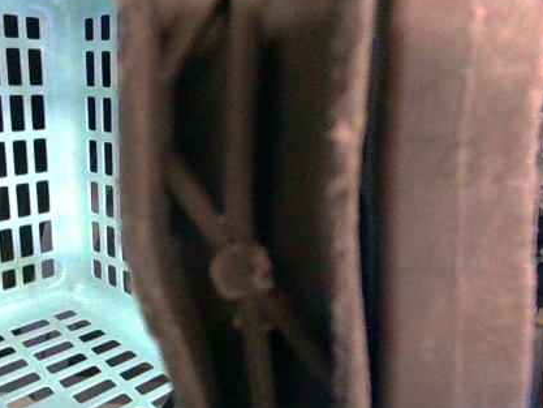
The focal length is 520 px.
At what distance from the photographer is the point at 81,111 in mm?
316

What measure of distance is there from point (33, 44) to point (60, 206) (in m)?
0.101

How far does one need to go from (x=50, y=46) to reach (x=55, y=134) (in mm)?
53

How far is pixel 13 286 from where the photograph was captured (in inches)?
12.79

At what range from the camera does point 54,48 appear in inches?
11.97

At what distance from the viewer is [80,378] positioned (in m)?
0.330

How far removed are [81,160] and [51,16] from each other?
8.7cm

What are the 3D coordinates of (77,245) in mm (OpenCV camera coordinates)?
(-131, 28, 340)

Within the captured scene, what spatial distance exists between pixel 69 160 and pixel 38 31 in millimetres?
79

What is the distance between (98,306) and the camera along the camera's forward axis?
33.1 cm

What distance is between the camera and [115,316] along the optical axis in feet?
1.056

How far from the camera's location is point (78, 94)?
0.313 m

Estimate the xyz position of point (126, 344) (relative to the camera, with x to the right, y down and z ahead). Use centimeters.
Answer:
(-8.5, 8.2, 29.6)

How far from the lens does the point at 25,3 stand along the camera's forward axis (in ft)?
0.942

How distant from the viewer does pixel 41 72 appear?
0.306m

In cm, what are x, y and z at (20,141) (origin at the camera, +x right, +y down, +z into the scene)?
(-15.2, -3.8, 30.4)

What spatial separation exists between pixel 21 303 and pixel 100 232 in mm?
69
